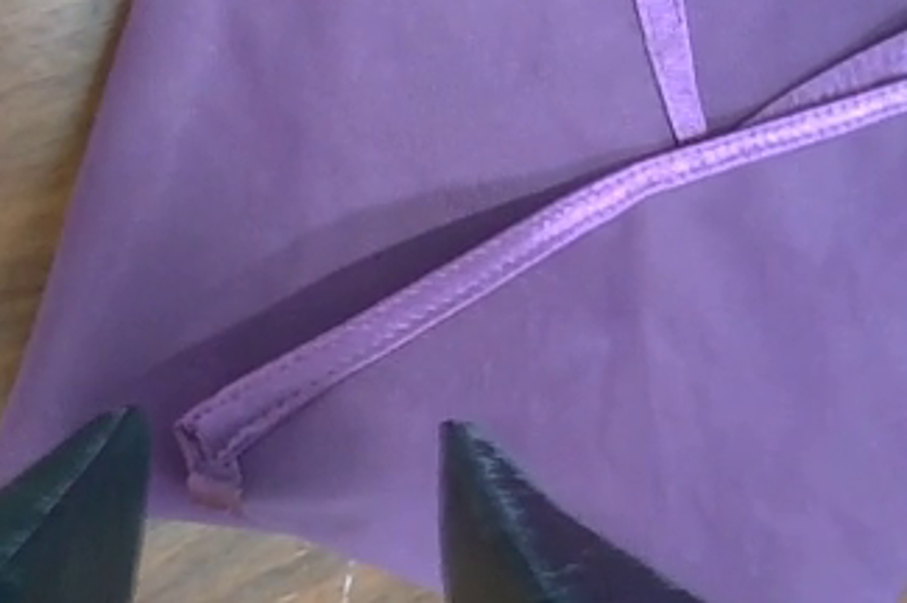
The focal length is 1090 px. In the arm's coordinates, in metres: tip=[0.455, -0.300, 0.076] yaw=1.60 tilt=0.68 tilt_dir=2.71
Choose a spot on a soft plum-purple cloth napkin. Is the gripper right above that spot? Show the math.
Soft plum-purple cloth napkin: at (671, 40)
Going straight down, the gripper lands at: (200, 326)
Offset right in the image ≈ 0.099 m
Offset up in the image ≈ 0.051 m
Image right, in the arm's axes = (cos(yaw), sin(yaw)) = (cos(1.60), sin(1.60)) = (-0.029, 1.000)
Image up, in the arm's axes = (-sin(yaw), cos(yaw)) = (-1.000, -0.029)
Move = offset right · image right + offset up · image up = 0.099 · (-0.029, 1.000) + 0.051 · (-1.000, -0.029) = (-0.054, 0.098) m
Target = tip + move = (0.455, -0.300) + (-0.054, 0.098) = (0.401, -0.202) m
Length of the move = √((-0.054)² + 0.098²) = 0.112 m
Lined up (within 0.02 m)? 0.112 ≥ 0.02, so no
